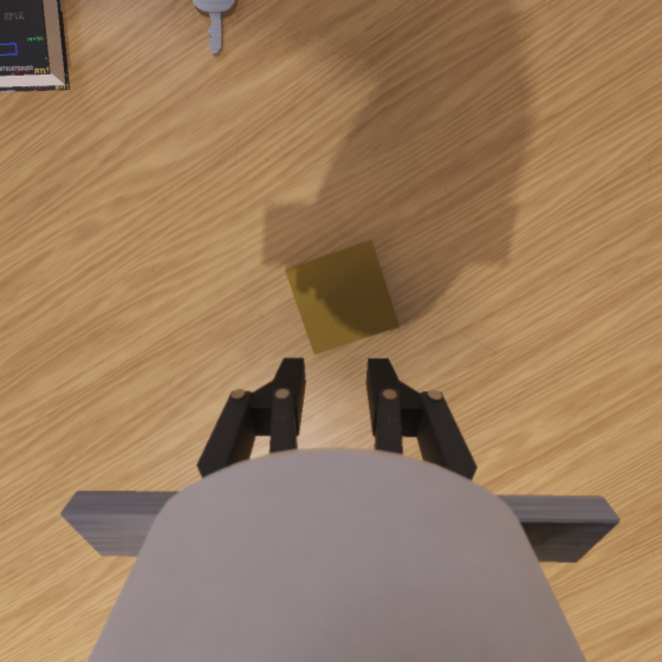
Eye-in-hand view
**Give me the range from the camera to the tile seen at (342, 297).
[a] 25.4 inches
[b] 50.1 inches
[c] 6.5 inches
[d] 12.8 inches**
c

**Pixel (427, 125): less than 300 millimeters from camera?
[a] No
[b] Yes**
b

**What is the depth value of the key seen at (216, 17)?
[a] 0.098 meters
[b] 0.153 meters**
b

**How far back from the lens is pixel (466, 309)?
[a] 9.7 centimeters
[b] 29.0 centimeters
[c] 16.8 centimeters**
c

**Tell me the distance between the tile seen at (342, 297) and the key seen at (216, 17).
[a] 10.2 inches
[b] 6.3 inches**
b

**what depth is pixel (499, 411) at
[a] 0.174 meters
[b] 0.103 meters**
a

